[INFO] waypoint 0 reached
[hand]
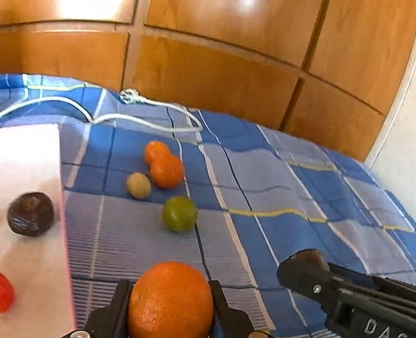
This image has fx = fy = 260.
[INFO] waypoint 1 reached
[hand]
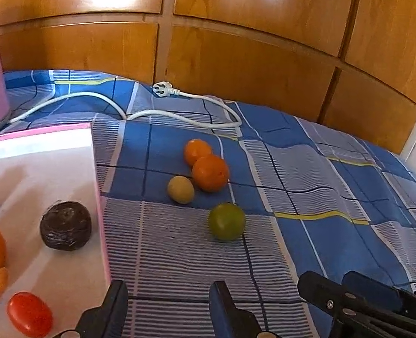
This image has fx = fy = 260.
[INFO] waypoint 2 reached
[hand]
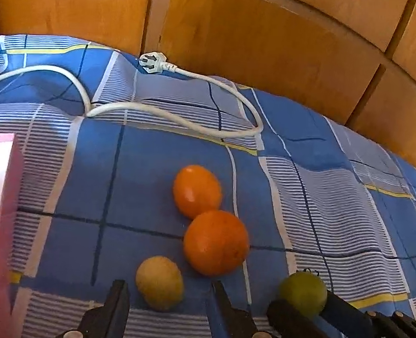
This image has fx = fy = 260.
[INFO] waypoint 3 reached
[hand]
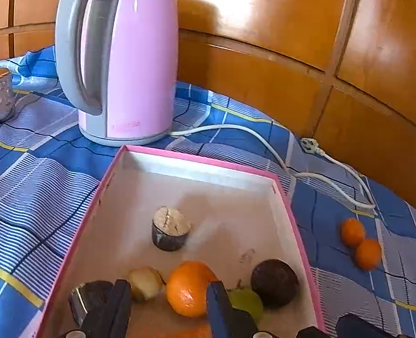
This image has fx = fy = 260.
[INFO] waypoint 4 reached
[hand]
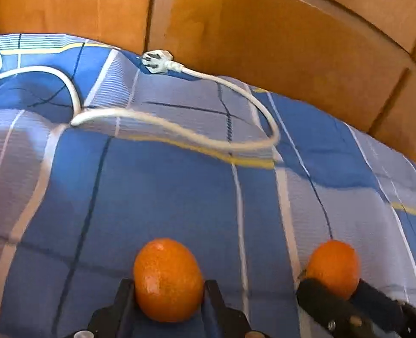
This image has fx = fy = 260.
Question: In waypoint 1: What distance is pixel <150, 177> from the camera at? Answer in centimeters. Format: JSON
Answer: {"result_cm": 27.8}

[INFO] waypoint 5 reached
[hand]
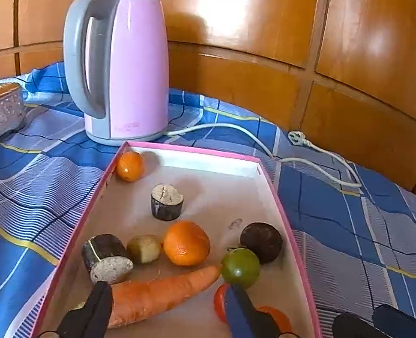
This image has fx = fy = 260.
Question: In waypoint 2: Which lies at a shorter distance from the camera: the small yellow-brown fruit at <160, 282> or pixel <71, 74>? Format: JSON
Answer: {"result": "small yellow-brown fruit at <160, 282>"}

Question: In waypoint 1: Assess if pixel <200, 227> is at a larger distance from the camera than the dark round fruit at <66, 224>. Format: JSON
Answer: {"result": true}

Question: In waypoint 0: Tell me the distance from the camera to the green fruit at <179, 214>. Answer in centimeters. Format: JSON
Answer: {"result_cm": 23.0}

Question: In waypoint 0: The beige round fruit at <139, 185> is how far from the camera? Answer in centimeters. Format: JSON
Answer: {"result_cm": 26.1}

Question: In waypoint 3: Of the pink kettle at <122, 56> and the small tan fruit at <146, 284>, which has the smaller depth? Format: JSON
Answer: {"result": "small tan fruit"}

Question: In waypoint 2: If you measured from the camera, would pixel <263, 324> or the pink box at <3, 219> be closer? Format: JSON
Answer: {"result": "pink box at <3, 219>"}

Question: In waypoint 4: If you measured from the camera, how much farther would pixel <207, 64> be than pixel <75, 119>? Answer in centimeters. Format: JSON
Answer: {"result_cm": 16.4}

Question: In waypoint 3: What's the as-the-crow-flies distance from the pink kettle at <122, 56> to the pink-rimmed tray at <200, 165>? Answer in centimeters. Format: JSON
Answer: {"result_cm": 16.1}

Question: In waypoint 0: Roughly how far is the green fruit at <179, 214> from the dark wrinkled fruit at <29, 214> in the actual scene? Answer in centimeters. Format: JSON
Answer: {"result_cm": 12.8}

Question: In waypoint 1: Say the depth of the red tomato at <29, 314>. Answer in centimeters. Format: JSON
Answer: {"result_cm": 10.7}

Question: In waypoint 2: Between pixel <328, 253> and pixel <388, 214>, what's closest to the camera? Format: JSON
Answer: {"result": "pixel <328, 253>"}

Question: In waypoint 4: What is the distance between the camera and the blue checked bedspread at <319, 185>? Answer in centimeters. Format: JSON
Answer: {"result_cm": 22.6}

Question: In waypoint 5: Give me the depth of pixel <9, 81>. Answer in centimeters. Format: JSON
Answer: {"result_cm": 58.7}

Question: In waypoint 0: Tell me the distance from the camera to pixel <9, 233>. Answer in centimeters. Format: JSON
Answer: {"result_cm": 16.6}

